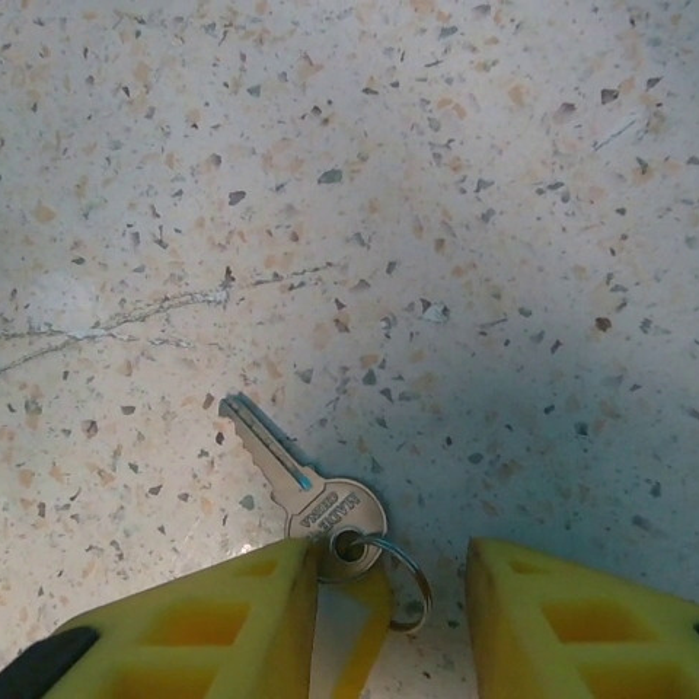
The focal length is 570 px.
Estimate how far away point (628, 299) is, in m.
0.093
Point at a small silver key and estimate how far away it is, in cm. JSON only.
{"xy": [326, 508], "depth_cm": 10.1}
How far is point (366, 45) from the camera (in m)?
0.104
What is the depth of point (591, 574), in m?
0.076
